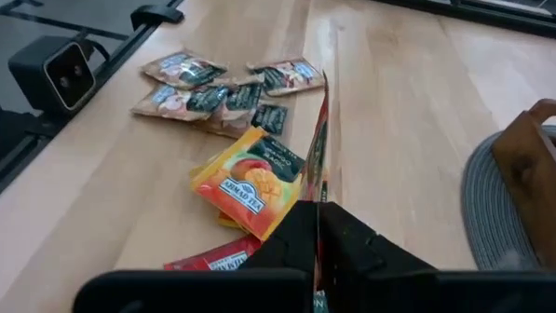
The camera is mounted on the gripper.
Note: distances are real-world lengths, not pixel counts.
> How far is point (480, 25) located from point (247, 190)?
0.579 m
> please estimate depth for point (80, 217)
0.195 m
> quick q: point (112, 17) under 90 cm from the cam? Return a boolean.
false
